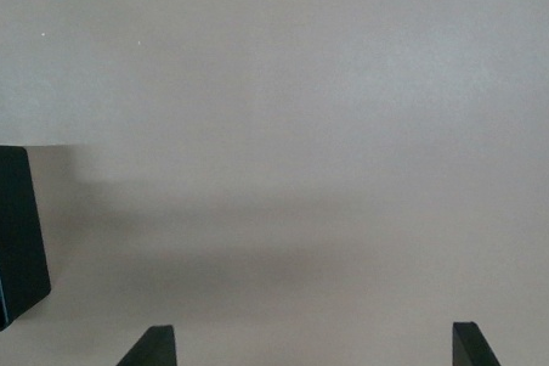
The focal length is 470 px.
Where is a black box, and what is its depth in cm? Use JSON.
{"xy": [9, 282], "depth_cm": 59.8}
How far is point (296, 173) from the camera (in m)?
0.670
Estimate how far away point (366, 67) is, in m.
0.654
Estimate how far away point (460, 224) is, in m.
0.669
